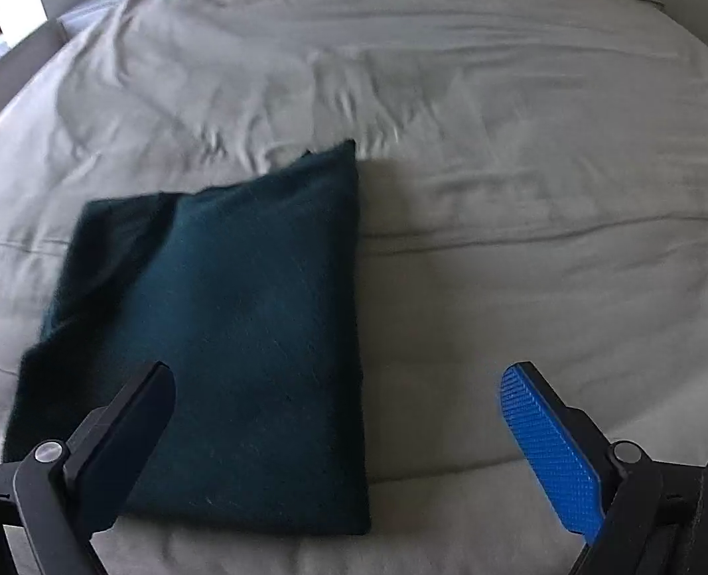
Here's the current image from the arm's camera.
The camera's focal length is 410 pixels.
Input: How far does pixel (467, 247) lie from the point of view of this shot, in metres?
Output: Approx. 0.327m
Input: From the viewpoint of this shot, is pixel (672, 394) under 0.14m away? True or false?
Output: False
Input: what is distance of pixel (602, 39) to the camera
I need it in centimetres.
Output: Approx. 59.5cm
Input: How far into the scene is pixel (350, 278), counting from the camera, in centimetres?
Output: Approx. 28.2cm
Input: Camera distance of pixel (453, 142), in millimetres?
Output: Approx. 408mm
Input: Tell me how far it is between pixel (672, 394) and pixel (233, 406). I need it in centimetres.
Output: Approx. 31.3cm
